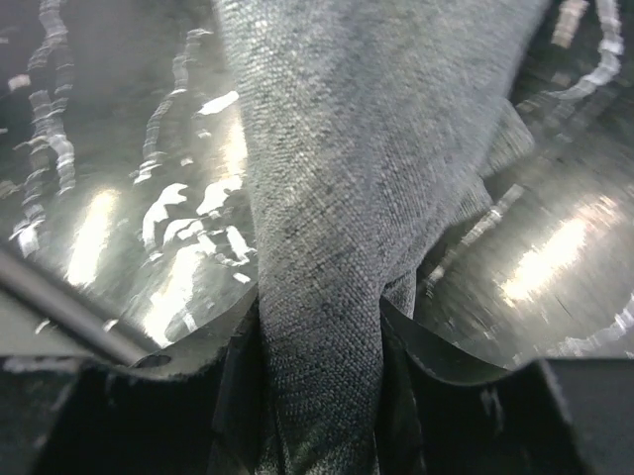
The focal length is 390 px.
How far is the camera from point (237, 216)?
15.6cm

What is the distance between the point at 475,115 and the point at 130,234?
5.90 inches

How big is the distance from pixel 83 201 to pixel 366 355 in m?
0.152

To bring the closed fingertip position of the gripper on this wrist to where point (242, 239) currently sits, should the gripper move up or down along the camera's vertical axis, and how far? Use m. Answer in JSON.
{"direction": "up", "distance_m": 0.020}

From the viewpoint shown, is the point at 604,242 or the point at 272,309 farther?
the point at 604,242

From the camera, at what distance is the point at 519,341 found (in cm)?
14.6

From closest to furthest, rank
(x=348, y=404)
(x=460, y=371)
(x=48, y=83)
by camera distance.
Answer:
(x=460, y=371)
(x=348, y=404)
(x=48, y=83)

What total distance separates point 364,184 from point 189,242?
10.6 cm

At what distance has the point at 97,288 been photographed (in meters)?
0.194

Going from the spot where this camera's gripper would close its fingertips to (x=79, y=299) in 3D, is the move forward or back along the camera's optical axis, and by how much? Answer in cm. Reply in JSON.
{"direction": "forward", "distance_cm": 5.4}

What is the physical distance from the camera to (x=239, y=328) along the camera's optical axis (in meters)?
0.097

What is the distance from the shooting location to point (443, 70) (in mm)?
87

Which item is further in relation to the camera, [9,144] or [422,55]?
[9,144]

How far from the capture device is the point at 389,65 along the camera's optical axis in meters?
0.083

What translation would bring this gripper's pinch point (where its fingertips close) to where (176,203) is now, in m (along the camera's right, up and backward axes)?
(-0.058, 0.035, -0.012)

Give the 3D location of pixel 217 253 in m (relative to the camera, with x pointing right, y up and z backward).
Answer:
(-0.044, -0.005, -0.166)

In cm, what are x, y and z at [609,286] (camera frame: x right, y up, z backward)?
(9.7, -1.5, -12.9)

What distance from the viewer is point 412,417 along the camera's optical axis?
66 mm

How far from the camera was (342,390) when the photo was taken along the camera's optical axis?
87 mm

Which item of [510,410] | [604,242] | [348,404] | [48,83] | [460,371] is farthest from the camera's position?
[48,83]

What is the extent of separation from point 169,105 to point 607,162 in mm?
148

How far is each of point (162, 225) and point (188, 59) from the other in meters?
0.069

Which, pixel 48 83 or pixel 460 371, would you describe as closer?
pixel 460 371

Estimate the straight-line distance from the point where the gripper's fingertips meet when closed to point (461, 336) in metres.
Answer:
0.060

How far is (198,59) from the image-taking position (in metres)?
0.135

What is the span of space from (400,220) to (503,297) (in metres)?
0.070

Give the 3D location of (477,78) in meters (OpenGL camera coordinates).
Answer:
(0.037, 0.039, -0.091)
